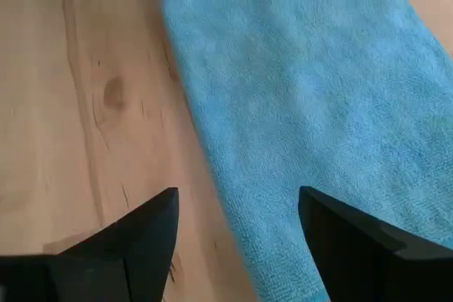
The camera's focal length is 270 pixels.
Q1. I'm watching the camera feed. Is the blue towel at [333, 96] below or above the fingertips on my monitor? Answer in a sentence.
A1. In the image, the blue towel at [333, 96] is above the fingertips.

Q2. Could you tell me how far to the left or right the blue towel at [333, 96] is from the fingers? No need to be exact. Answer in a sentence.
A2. With respect to the gripper tips, the lateral displacement of the blue towel at [333, 96] is 8 cm to the right.

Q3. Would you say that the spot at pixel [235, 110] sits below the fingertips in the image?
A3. No.

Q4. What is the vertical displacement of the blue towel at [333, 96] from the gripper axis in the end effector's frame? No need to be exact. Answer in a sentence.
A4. The up/down move of the end effector in its own frame that lines it up with the blue towel at [333, 96] is 2 cm up.

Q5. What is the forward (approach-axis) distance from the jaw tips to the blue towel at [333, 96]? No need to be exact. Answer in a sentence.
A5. The gripper's remaining advance to be level with the blue towel at [333, 96] is 11 cm.

